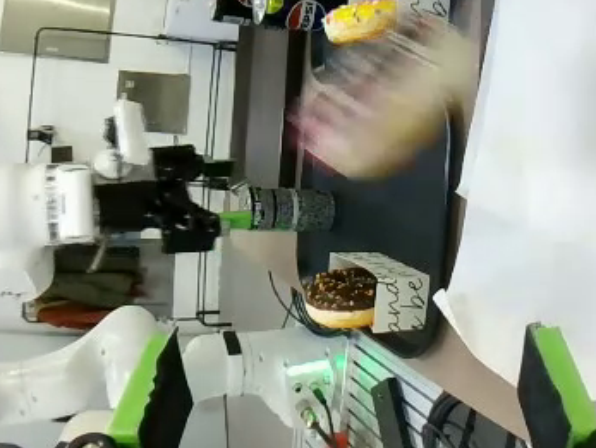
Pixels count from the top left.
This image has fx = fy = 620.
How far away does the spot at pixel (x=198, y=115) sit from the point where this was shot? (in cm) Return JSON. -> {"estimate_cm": 390.1}
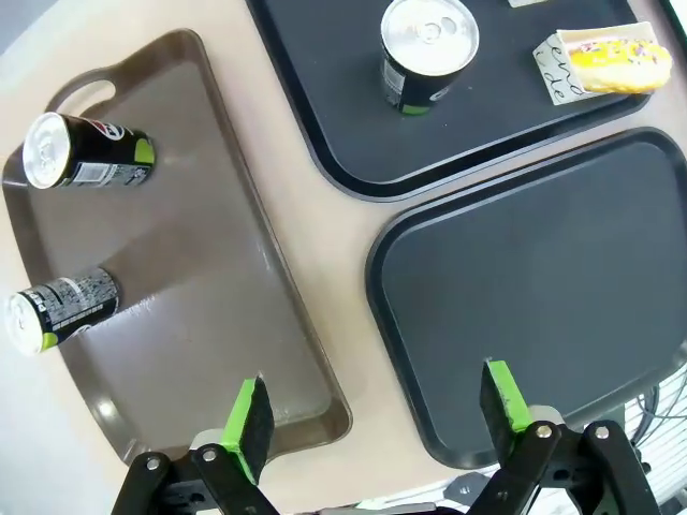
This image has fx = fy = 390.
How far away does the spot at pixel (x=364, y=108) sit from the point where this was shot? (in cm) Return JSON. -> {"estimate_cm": 29.2}
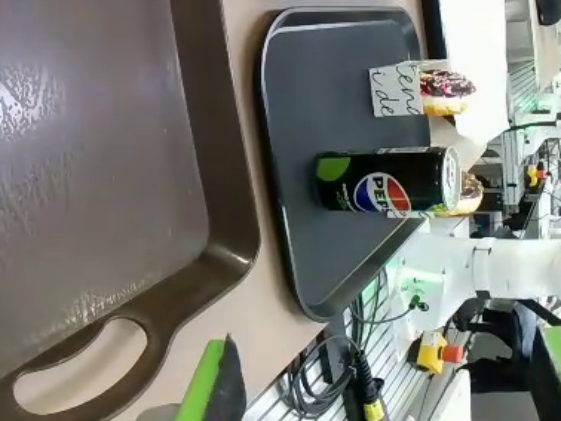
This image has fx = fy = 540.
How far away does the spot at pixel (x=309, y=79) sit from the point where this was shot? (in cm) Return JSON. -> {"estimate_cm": 43.4}
